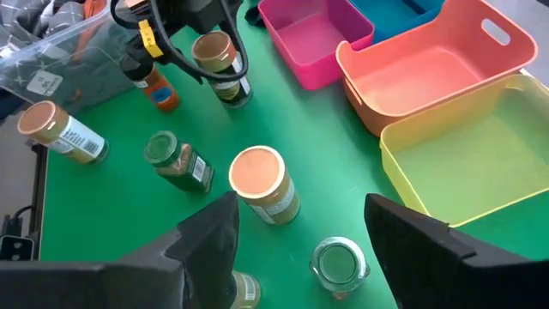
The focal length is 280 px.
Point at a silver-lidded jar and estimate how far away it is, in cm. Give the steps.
Position in the image: (338, 265)
Endpoints: (319, 280), (360, 248)
Size in pixels = sqrt((360 - 319)**2 + (280 - 248)**2) = 52 px
Real size ~ 4.2 cm
Depth = focal length * real size / size in pixels = 280 * 4.2 / 52 = 22.6 cm
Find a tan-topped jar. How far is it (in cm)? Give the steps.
Position in the image: (46, 124)
Endpoints: (55, 150), (72, 117)
Size in pixels = sqrt((72 - 55)**2 + (150 - 117)**2) = 37 px
Real size ~ 5.5 cm
Depth = focal length * real size / size in pixels = 280 * 5.5 / 37 = 41.6 cm
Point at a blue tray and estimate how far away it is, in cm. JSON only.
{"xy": [395, 16], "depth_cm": 48.7}
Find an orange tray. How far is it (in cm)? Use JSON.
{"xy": [444, 58], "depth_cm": 42.2}
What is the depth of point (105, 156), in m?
0.481
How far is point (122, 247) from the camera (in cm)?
39.5
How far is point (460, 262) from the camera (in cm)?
6.1
